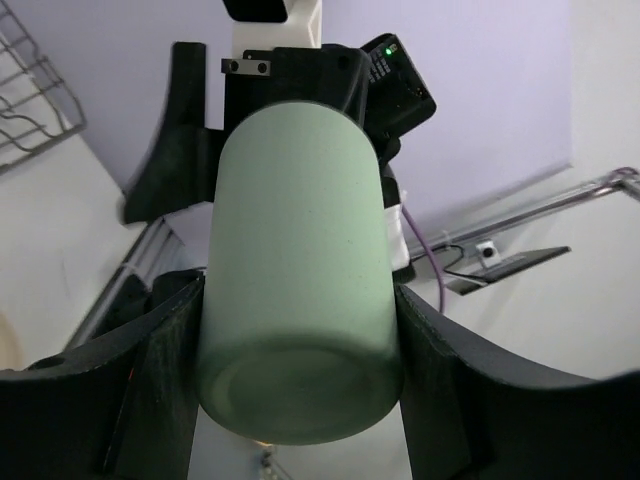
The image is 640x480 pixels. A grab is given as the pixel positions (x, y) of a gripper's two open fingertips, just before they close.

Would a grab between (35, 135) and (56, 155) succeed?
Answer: Yes

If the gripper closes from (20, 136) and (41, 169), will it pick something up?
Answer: Yes

